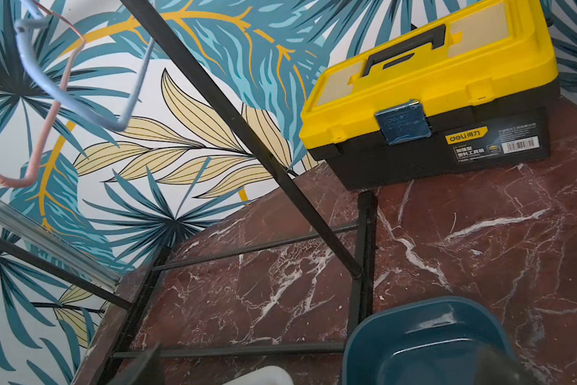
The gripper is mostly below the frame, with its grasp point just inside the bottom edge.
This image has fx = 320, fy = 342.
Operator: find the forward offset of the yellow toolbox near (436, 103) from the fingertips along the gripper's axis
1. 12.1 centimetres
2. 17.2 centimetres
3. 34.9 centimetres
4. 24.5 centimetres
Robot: 3
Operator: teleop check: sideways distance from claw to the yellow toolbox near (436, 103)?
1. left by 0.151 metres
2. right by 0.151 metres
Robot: 2
